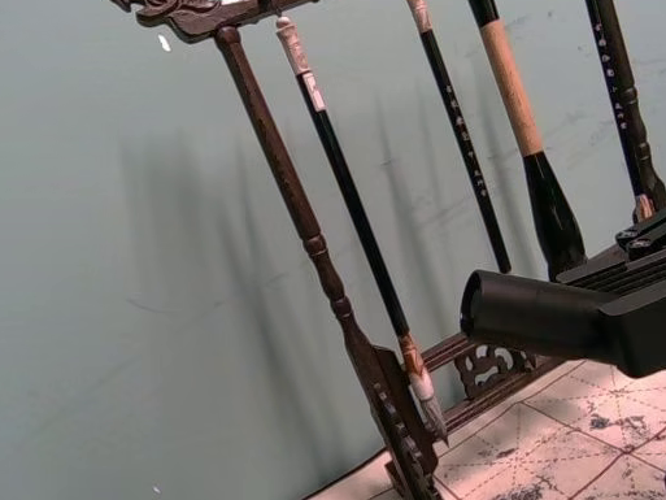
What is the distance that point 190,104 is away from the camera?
35.4 cm

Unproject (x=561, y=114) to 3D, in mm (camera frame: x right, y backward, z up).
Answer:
(215, -484, 127)

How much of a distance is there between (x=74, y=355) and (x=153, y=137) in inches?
6.14

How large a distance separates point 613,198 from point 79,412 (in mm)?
515

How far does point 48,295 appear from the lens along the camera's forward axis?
33.1 cm

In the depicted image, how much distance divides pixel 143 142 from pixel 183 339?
13.9 cm

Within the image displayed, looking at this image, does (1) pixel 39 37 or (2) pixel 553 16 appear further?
(2) pixel 553 16

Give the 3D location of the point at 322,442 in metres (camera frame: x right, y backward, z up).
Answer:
(-0.008, -0.398, -0.151)

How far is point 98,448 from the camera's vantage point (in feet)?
1.141

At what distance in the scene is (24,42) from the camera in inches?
12.56

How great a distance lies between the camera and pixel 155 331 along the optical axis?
0.354m

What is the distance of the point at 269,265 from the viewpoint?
37.7 centimetres

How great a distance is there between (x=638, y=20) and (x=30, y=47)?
0.542 meters

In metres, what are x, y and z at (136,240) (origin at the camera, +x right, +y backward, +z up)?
(-0.133, -0.346, 0.006)

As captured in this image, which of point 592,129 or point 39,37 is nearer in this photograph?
point 39,37

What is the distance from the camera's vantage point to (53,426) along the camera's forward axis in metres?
0.338

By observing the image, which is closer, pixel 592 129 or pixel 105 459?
pixel 105 459

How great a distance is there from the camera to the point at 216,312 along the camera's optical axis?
0.366 metres

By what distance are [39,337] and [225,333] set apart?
121 mm

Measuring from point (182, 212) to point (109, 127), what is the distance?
0.235 ft

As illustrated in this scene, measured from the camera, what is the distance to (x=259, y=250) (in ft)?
1.224
